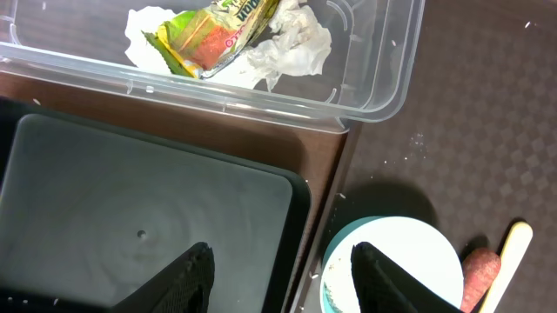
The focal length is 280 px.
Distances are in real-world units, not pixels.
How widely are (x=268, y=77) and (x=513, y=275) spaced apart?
0.32 m

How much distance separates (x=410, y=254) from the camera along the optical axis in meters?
0.25

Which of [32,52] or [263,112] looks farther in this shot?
[263,112]

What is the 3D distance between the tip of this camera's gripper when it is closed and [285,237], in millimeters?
176

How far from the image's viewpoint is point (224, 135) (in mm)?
261

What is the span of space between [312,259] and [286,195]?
67 millimetres

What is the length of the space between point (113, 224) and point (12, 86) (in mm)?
149

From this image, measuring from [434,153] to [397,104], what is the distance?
0.459ft

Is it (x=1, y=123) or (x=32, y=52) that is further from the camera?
(x=1, y=123)

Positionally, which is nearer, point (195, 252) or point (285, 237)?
point (195, 252)

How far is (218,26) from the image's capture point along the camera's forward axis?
0.21 m

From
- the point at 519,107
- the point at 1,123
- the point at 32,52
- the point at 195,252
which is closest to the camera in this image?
the point at 195,252

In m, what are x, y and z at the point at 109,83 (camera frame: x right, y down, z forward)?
(-0.152, -0.065, 0.249)

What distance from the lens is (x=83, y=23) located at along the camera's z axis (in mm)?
246

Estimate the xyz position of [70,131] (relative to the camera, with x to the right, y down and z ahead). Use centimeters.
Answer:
(-18.7, -2.3, 24.8)

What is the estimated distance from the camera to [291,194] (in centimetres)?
26.7

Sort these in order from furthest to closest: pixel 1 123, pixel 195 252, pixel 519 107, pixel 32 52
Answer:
1. pixel 519 107
2. pixel 1 123
3. pixel 32 52
4. pixel 195 252

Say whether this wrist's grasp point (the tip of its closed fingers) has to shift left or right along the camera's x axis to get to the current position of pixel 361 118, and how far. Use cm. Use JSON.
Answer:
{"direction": "right", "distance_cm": 4.9}

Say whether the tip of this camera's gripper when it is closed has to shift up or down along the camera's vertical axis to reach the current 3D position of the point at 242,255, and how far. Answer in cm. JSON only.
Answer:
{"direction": "down", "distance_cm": 5.9}

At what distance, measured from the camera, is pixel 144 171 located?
0.836 feet

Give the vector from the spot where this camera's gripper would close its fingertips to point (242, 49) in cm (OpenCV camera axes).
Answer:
(-2.7, -11.3, 11.3)

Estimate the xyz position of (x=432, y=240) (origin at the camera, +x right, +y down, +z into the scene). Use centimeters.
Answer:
(12.6, 6.9, 23.2)

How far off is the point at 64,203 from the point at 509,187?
0.43 m

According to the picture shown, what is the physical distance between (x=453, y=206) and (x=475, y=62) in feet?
0.47

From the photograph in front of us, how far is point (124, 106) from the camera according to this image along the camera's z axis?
0.827 feet

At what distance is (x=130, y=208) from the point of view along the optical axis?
0.26 m

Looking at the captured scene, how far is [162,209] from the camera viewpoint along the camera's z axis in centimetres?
25.8
